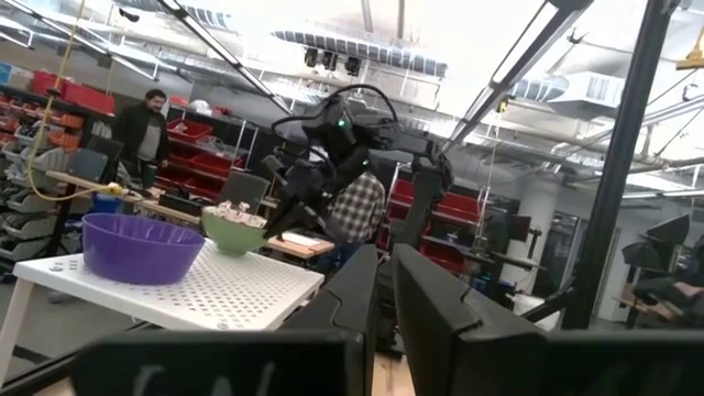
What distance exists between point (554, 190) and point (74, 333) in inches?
193.74

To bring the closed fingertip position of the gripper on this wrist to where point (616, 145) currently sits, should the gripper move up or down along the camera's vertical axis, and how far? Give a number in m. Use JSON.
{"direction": "up", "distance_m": 0.127}

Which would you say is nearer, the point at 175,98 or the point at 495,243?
the point at 495,243

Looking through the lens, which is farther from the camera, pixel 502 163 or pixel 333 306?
pixel 502 163

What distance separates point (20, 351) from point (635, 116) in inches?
98.40

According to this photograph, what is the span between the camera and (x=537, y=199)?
4.530 m

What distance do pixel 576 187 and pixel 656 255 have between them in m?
1.226

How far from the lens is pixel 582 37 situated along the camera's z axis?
2.978 meters

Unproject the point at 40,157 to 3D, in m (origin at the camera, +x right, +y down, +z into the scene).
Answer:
(-2.108, -0.293, 2.359)

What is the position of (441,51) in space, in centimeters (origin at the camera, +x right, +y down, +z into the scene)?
(85.9, -149.0, 351.1)

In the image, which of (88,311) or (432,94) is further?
(432,94)

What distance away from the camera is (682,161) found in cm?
360.4

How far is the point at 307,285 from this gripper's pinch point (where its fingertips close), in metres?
0.431

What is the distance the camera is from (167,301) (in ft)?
1.080

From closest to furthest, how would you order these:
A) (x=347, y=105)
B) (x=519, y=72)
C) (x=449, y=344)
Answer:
(x=449, y=344) < (x=347, y=105) < (x=519, y=72)

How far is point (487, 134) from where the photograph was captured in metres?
4.635

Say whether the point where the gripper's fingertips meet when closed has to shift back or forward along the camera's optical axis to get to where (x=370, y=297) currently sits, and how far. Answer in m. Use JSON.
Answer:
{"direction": "back", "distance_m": 0.038}

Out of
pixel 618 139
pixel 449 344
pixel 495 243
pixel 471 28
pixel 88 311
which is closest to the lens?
pixel 449 344

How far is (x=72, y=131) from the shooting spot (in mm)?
2504

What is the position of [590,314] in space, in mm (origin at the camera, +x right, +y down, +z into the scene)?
(459, 219, 688)

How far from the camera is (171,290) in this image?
35.8cm

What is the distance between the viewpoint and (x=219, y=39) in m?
4.228

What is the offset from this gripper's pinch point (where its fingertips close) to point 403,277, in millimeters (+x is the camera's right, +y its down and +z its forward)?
(2, 1, -18)

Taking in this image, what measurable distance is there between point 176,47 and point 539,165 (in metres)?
4.915

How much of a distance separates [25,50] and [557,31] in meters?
5.941

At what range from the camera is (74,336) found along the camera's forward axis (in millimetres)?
1893

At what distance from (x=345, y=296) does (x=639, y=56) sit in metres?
0.867
